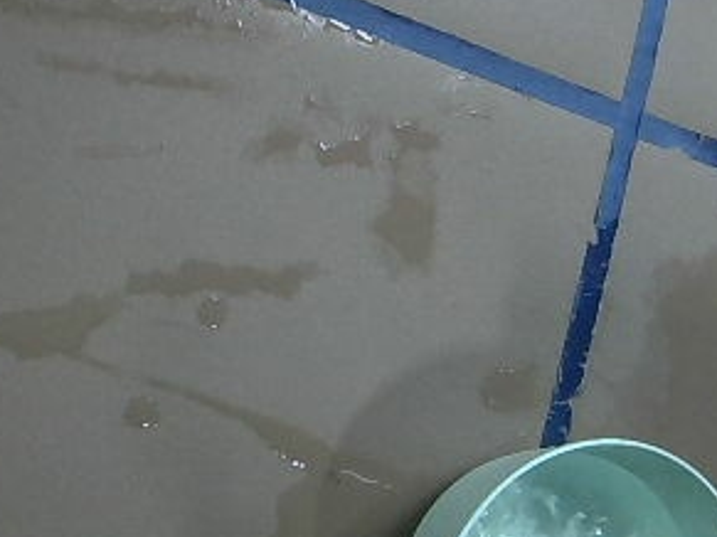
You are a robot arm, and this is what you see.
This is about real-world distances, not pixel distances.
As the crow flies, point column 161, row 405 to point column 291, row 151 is 9 cm.
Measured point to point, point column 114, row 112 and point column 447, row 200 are 12 cm apart.
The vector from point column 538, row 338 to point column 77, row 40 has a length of 18 cm.
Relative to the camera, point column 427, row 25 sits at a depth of 38 cm.
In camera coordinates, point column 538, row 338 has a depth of 40 cm.
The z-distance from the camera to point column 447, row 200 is 39 cm.
